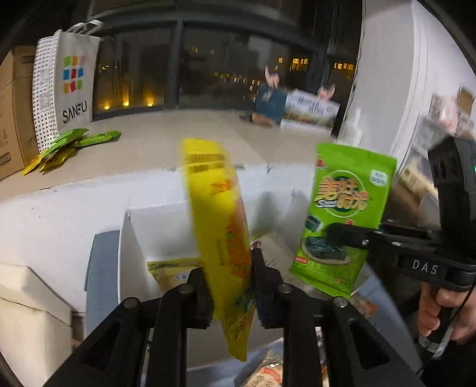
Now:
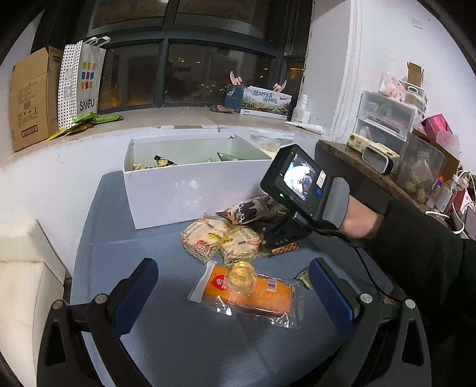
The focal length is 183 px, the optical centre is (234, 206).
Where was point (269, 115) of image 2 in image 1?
[314, 130]
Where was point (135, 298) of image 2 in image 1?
on the gripper
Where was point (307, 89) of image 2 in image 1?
[358, 101]
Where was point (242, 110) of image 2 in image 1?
[283, 122]
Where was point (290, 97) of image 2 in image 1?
[338, 106]
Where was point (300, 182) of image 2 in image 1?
out of view
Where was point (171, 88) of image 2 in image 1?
[187, 83]
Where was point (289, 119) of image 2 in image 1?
[334, 134]
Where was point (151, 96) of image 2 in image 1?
[161, 94]
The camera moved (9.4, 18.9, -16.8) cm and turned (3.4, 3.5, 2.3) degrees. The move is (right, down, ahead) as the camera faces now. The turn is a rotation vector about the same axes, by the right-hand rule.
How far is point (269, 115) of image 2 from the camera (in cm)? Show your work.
Same point in image 1: (314, 130)
Lens distortion: too large to triangulate
Depth by eye ~ 89.0 cm
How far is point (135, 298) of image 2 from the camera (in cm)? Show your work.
Same point in image 1: it moves with the camera, so can't triangulate
Depth by eye ~ 7.4 cm
